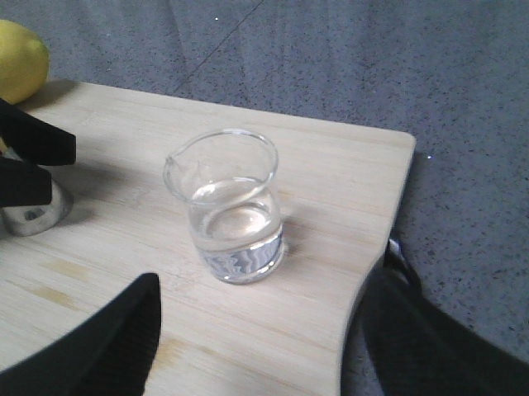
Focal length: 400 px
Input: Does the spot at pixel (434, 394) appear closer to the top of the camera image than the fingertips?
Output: no
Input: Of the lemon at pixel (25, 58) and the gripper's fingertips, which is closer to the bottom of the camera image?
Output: the gripper's fingertips
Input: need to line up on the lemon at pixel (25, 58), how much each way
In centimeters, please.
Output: 18.7 to the left and 5.5 up
